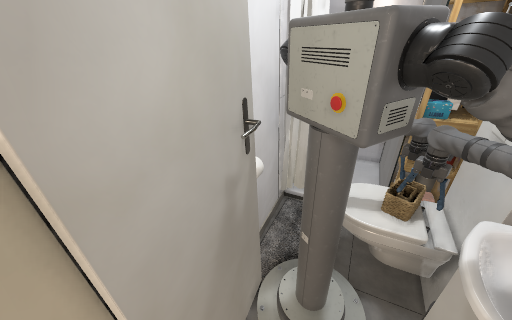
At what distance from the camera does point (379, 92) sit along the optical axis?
0.433 meters

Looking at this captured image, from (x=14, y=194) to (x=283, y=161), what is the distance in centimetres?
153.2

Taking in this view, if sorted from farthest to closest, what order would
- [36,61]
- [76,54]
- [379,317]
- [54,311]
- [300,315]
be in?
[379,317], [300,315], [54,311], [76,54], [36,61]

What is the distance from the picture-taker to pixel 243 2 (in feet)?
1.994

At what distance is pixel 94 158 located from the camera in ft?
1.007

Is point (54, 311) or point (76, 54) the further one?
point (54, 311)

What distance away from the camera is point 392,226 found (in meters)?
1.019

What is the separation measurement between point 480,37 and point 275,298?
1.267 metres

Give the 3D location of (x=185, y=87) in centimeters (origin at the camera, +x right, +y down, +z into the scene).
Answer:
(-14.5, -14.9, 45.1)

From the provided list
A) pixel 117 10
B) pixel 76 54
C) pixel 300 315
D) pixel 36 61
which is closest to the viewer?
pixel 36 61

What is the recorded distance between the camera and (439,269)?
1068 mm

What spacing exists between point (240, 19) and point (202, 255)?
0.669 metres

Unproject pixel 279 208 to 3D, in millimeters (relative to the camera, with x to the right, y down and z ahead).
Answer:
(196, 405, 1830)

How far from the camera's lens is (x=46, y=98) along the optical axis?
0.815 ft

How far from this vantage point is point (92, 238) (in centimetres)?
32.3

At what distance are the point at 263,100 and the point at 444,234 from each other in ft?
3.554

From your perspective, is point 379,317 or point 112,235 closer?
point 112,235

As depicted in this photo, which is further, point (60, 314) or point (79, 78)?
point (60, 314)

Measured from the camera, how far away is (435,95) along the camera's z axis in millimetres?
1249

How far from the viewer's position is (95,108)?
11.72 inches

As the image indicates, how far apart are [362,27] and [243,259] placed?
0.899m

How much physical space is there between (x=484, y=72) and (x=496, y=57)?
0.075 feet

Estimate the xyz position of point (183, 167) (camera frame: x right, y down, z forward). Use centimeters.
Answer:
(-16.1, 1.7, 48.5)
